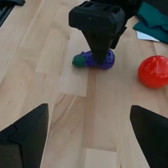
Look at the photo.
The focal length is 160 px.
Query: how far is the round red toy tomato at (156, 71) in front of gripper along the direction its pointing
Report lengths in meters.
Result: 0.15 meters
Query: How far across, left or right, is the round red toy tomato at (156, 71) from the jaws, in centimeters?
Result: Right: 12 centimeters
